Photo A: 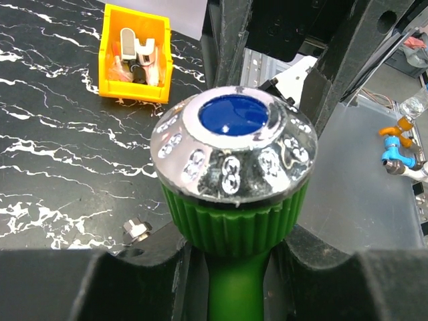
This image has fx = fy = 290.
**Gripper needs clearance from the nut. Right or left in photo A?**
right

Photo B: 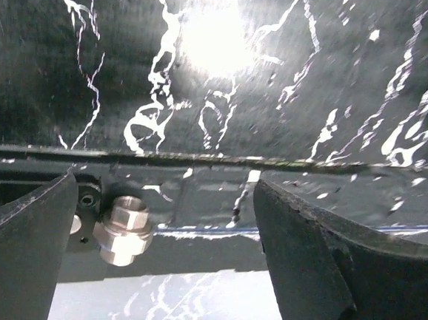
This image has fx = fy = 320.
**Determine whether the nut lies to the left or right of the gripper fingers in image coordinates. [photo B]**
left

